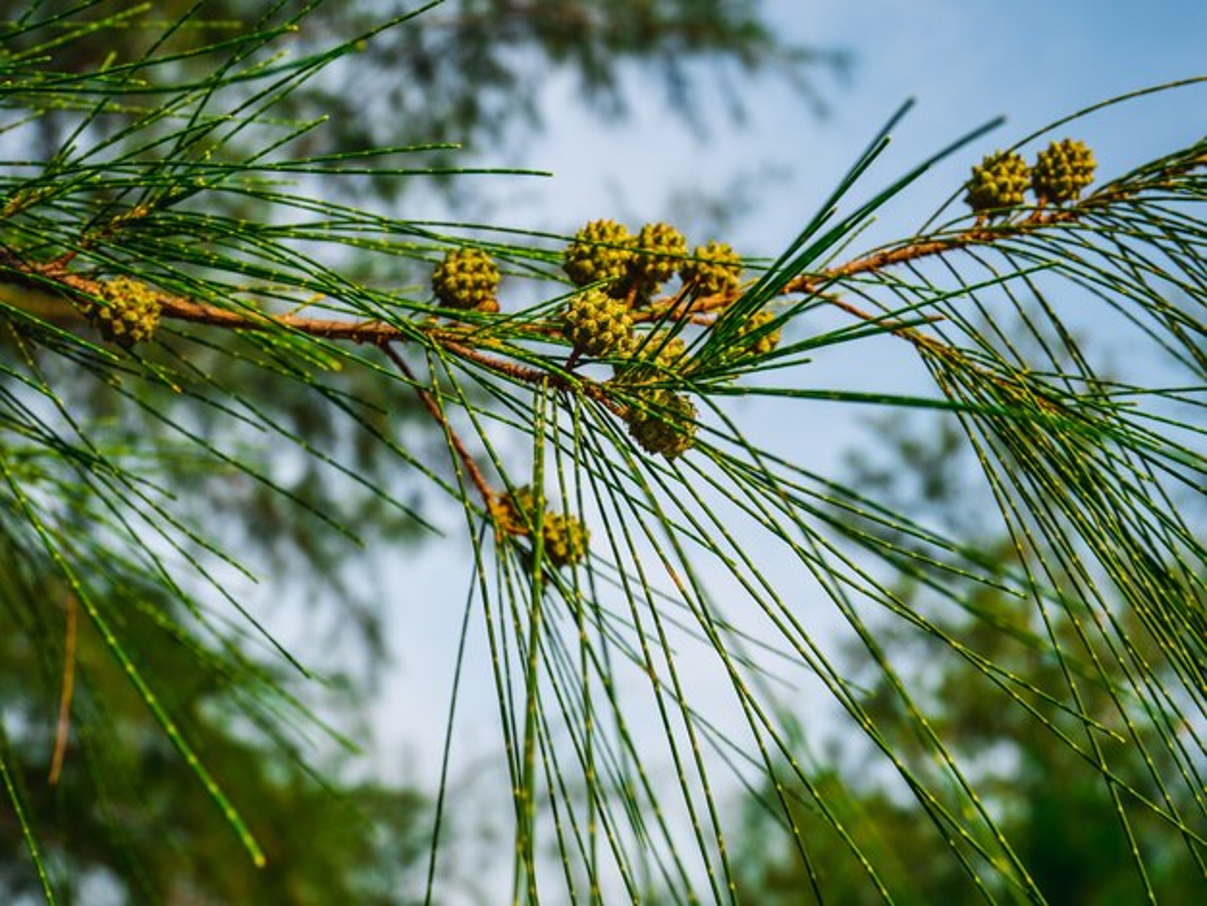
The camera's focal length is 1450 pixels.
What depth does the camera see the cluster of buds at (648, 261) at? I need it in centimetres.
approx. 27.5 centimetres
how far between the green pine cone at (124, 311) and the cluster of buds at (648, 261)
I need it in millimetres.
approx. 97 millimetres
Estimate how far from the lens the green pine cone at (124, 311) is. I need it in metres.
approx. 0.263 metres
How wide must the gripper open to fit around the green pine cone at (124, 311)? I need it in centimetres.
approx. 1.4 centimetres
